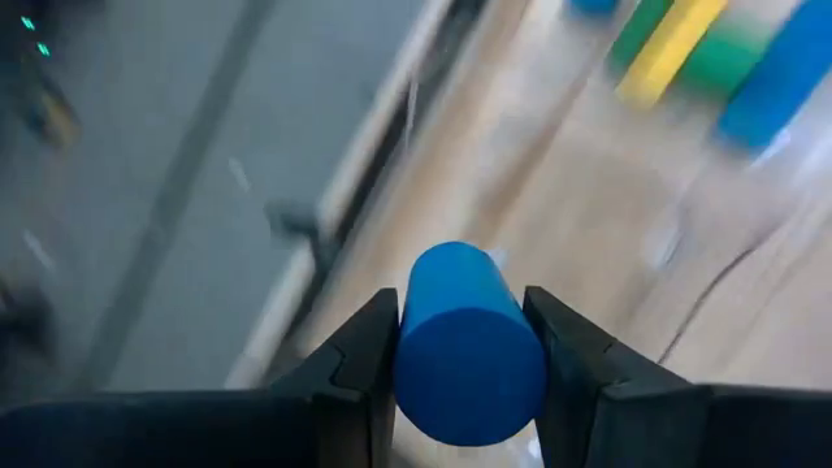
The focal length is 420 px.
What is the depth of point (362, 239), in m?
0.337
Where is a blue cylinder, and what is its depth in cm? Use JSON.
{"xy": [469, 372], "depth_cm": 7.7}
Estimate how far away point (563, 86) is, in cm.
28.0
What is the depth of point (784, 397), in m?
0.037
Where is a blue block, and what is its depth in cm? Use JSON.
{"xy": [789, 70], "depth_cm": 22.1}
